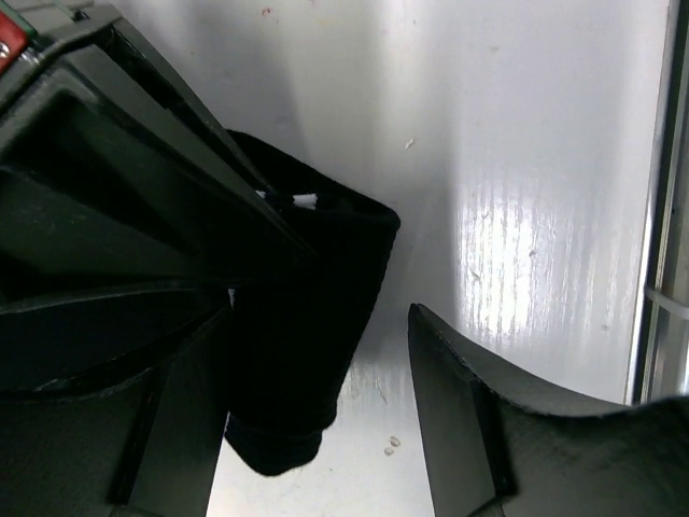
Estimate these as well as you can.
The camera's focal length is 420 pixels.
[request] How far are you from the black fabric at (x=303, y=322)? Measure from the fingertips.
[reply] 0.7 inches
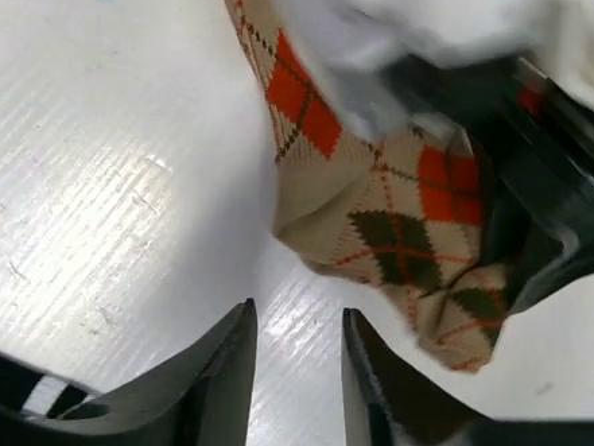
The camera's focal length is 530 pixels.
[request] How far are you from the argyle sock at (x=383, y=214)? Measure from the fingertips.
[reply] 3.5 inches
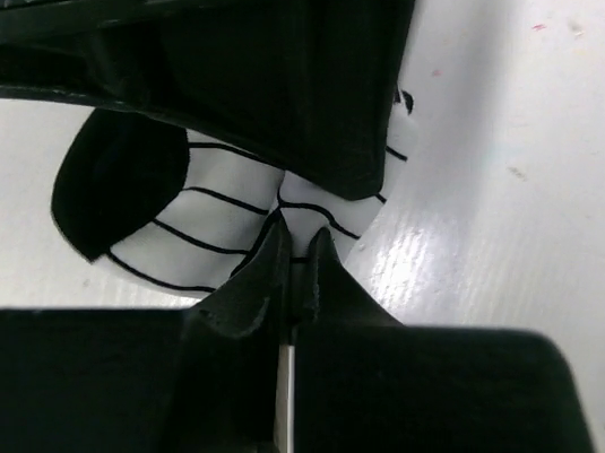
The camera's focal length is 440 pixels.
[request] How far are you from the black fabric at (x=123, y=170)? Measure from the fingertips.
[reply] 2.6 inches
